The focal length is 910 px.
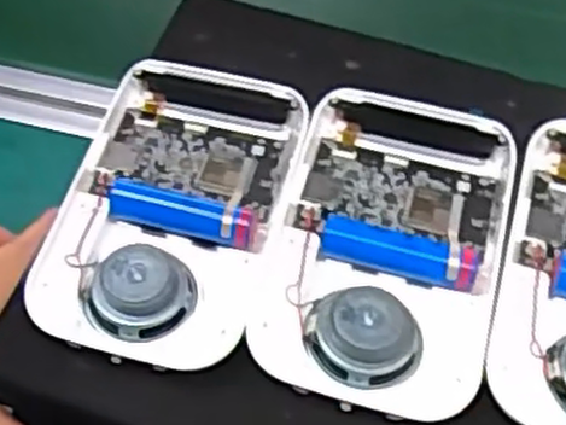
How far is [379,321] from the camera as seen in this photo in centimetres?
36.6

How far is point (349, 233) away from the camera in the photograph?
1.317 feet

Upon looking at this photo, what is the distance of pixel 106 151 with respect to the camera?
429 mm

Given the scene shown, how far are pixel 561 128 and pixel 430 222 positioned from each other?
7.8 cm

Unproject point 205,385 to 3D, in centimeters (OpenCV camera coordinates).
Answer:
(-3.2, 7.1, 37.4)

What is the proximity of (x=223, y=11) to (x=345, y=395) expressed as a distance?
0.234m

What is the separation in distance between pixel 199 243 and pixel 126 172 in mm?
52

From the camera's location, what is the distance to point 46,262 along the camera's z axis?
38.7cm

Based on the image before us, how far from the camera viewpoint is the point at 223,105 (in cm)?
44.7

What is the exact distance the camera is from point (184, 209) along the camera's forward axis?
406 millimetres

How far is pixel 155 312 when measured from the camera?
374 millimetres

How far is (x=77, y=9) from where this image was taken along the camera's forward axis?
1.961 feet

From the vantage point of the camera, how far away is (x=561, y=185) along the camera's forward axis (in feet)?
1.423

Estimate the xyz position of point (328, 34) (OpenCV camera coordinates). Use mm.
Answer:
(24, -95, 491)

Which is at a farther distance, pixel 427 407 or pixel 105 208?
pixel 105 208

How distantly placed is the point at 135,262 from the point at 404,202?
12.9cm

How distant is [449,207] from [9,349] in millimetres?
205

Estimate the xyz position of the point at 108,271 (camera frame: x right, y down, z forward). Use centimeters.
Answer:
(-7.3, 2.4, 37.6)

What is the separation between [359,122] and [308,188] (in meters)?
0.047

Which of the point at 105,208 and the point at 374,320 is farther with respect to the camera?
the point at 105,208
